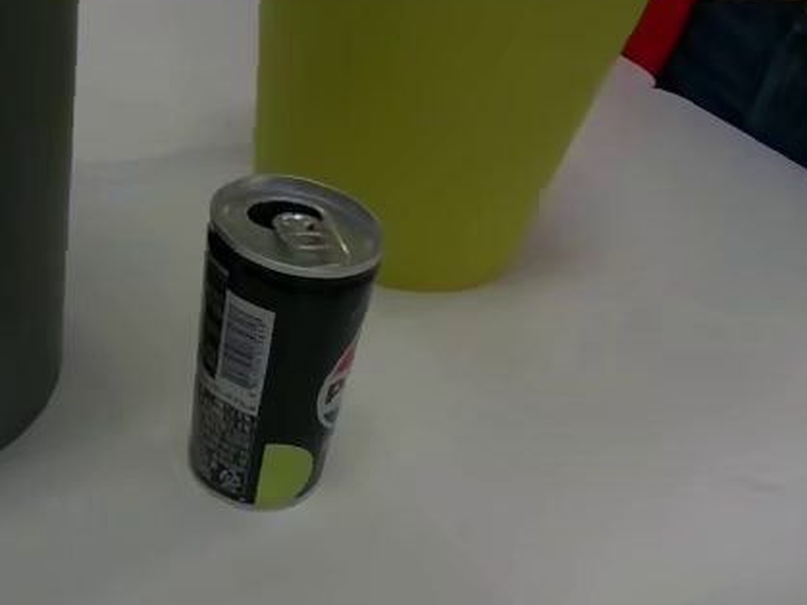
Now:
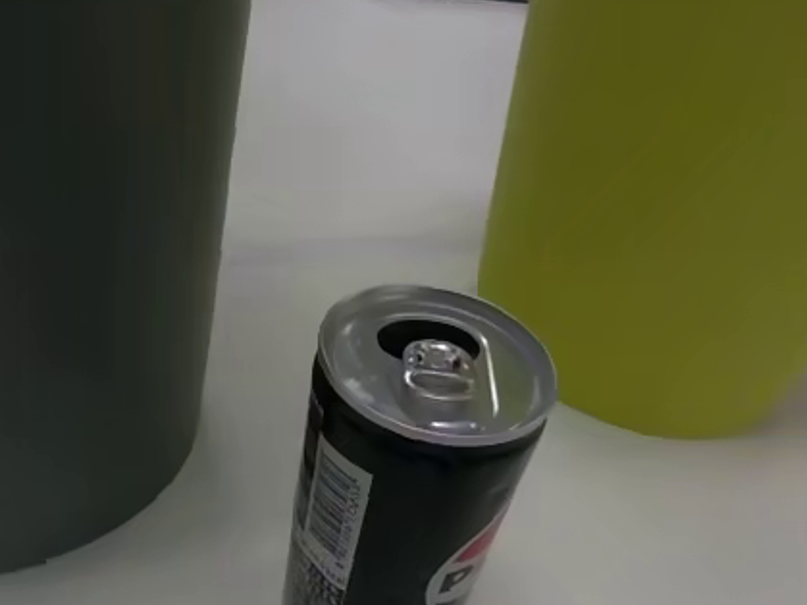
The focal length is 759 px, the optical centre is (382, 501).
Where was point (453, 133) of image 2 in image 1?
[190, 54]
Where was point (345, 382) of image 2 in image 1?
[241, 245]
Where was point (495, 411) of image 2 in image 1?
[347, 254]
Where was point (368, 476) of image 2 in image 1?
[271, 314]
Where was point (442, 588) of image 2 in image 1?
[326, 399]
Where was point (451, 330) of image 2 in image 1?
[297, 206]
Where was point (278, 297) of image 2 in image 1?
[85, 222]
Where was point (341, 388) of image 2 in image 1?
[240, 249]
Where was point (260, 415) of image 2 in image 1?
[111, 322]
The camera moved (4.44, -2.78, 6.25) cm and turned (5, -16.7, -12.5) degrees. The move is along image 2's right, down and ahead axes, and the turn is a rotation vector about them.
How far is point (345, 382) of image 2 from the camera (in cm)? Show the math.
In image 1: (241, 245)
Lens distortion: small
With the camera's turn undone = (241, 245) rotated by (-5, 16.7, 12.5) degrees = (513, 317)
Disparity in x = 513 - 345 = 168 px
Pixels from centre = 513 - 382 = 131 px
Depth = (focal length * move right - pixels from centre * move ahead) / disparity = (759 * 4.44 - 131 * 6.25) / 168 = (3369.96 - 818.75) / 168 = 2551.21 / 168 = 15.2 cm
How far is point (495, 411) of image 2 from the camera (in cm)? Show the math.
In image 1: (347, 254)
Lens distortion: small
With the camera's turn undone = (347, 254) rotated by (-5, 16.7, 12.5) degrees = (617, 340)
Disparity in x = 617 - 495 = 122 px
Pixels from centre = 617 - 382 = 235 px
Depth = (focal length * move right - pixels from centre * move ahead) / disparity = (759 * 4.44 - 235 * 6.25) / 122 = (3369.96 - 1468.75) / 122 = 1901.21 / 122 = 15.6 cm
